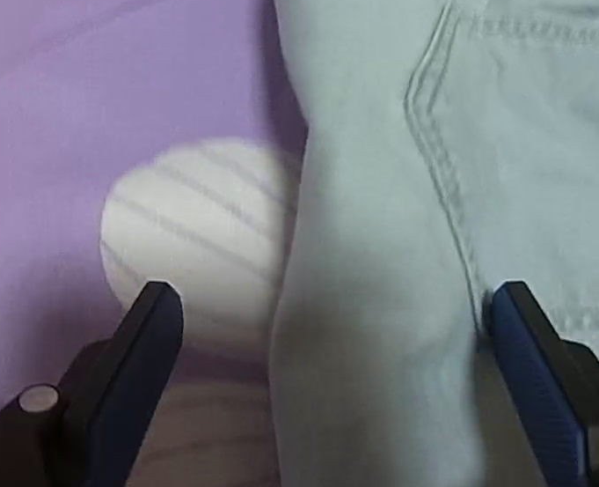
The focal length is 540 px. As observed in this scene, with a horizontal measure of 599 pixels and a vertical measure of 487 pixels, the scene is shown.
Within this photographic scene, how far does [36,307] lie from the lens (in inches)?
4.83

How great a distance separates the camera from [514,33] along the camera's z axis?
0.478ft

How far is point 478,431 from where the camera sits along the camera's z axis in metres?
0.101

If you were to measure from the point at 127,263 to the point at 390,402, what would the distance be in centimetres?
7.2

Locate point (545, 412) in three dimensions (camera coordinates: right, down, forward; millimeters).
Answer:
(40, 30, 81)

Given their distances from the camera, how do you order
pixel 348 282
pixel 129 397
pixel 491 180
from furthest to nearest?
pixel 491 180 → pixel 348 282 → pixel 129 397

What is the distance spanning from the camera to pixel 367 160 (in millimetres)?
118

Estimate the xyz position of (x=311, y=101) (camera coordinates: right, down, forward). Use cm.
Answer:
(0.3, -3.3, 12.3)

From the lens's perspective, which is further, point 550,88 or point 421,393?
point 550,88

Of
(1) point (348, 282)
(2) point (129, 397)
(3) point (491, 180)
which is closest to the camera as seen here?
(2) point (129, 397)

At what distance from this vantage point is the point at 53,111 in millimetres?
145

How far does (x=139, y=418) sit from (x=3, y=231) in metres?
0.071

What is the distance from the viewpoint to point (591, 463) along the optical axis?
6.5 centimetres

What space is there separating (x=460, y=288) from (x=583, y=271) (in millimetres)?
41

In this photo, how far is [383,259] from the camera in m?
0.109

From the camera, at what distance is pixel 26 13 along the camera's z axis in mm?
158

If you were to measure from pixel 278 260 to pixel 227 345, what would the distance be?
0.026 metres

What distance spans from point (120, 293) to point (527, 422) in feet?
0.311

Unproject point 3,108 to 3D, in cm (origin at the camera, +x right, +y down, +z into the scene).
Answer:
(-9.1, -3.7, 14.3)

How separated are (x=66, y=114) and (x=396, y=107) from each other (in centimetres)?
9.5

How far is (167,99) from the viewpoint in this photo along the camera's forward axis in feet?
0.499

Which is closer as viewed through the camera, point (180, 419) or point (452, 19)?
point (180, 419)

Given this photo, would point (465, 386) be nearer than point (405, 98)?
Yes
